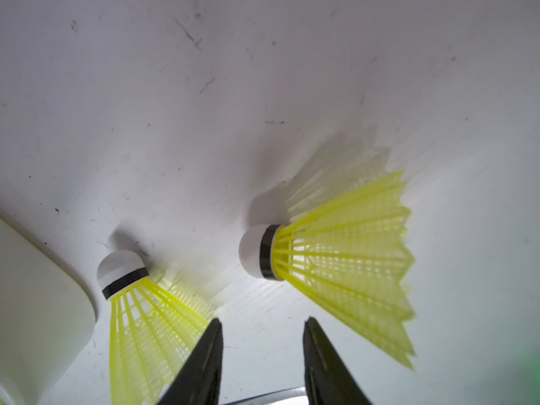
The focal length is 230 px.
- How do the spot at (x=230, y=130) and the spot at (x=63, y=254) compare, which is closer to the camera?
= spot at (x=230, y=130)
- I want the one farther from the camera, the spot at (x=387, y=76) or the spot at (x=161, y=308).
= spot at (x=161, y=308)
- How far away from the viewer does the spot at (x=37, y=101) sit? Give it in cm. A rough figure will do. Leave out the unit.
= 12
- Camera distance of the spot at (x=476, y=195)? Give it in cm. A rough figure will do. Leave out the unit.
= 11
